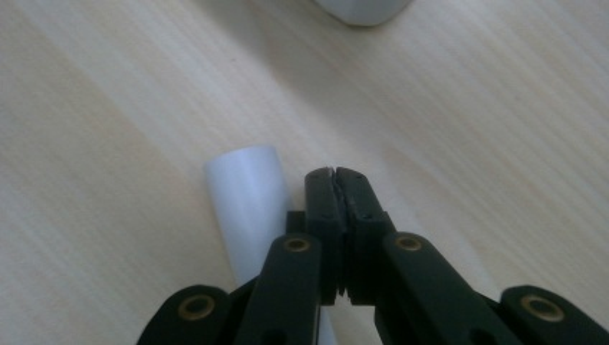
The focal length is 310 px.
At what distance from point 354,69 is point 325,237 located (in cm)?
8.9

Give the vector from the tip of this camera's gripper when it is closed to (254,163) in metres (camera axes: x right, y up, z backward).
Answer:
(-0.027, 0.012, -0.004)

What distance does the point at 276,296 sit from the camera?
0.057m

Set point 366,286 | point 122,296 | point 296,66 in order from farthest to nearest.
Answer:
1. point 296,66
2. point 122,296
3. point 366,286

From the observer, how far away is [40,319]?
10.8cm

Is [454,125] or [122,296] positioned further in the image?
[454,125]

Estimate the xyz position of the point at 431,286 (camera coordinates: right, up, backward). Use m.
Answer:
(0.024, -0.021, -0.059)

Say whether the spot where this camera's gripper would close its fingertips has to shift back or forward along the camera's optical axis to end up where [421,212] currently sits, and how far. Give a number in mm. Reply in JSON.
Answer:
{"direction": "forward", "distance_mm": 20}

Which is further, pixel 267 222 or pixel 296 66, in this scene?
pixel 296 66

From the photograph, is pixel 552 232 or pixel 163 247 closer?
pixel 163 247

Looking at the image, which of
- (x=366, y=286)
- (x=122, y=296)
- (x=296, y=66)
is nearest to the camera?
(x=366, y=286)

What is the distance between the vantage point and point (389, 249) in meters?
0.070

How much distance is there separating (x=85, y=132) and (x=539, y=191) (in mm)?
195

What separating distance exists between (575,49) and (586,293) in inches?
4.66

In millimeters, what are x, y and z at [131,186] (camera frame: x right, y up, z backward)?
(-66, -5, -119)

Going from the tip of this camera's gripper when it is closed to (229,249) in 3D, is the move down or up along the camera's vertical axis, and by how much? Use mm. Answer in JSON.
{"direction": "down", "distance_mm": 19}

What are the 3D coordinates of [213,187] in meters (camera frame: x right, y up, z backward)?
(-0.034, -0.005, -0.117)

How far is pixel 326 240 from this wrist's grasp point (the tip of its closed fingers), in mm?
36

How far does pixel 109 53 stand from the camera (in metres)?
0.125

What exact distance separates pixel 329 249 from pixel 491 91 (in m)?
0.122

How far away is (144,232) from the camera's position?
11.7 centimetres

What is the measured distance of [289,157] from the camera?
5.06 inches

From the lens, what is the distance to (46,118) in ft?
0.388

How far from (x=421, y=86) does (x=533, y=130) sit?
0.058 metres

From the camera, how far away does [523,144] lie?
144mm

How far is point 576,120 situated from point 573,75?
0.023 metres

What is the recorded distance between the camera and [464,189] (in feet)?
0.449
